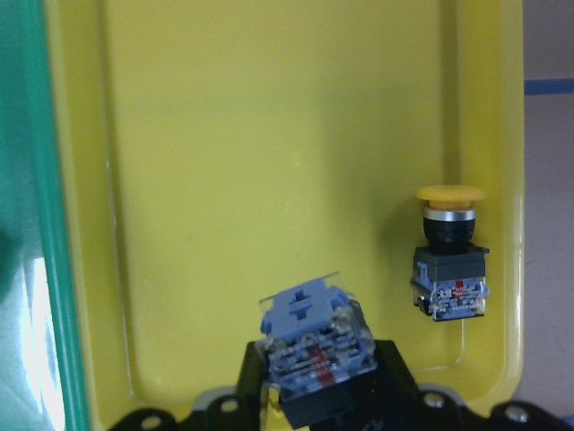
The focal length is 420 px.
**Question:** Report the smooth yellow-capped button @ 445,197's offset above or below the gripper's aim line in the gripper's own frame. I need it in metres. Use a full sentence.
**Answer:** The up/down offset of the smooth yellow-capped button @ 445,197 from the tool axis, in the tool frame, is 0.059 m up.

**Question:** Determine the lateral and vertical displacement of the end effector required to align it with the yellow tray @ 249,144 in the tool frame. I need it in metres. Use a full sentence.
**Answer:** To center the yellow tray @ 249,144 on the tool axis, the gripper moves 0.035 m left and 0.090 m up.

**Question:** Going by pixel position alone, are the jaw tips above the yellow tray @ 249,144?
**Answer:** No.

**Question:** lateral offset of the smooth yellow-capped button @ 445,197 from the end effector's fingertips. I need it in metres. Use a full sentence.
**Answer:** I need to move sideways to line up with the smooth yellow-capped button @ 445,197, and the move is 0.077 m right.

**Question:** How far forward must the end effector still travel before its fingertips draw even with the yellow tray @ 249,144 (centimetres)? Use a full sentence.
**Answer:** To be level with the yellow tray @ 249,144, the gripper must still advance 9.7 cm.

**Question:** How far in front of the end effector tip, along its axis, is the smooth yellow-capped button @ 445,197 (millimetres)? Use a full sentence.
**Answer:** The axial distance from the jaws to the smooth yellow-capped button @ 445,197 is 86 mm.

